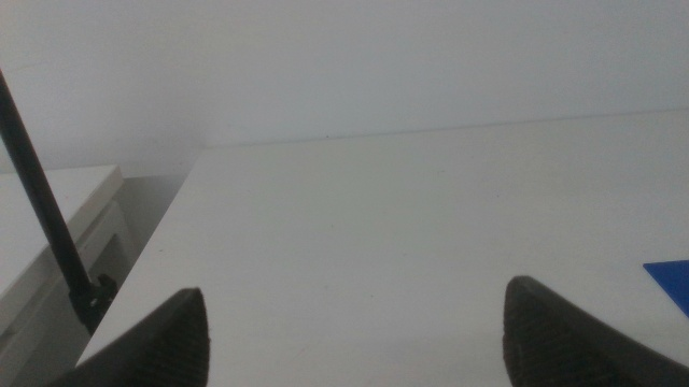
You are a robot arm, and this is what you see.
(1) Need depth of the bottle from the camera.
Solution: I can't see the bottle here.
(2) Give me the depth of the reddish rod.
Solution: I can't answer that: there isn't a reddish rod in the photo.
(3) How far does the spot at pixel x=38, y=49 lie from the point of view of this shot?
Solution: ~58.9 centimetres
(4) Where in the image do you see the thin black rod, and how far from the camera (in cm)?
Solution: x=43, y=204, 42.5 centimetres
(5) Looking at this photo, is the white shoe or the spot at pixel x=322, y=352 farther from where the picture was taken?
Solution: I don't see any white shoe in this image.
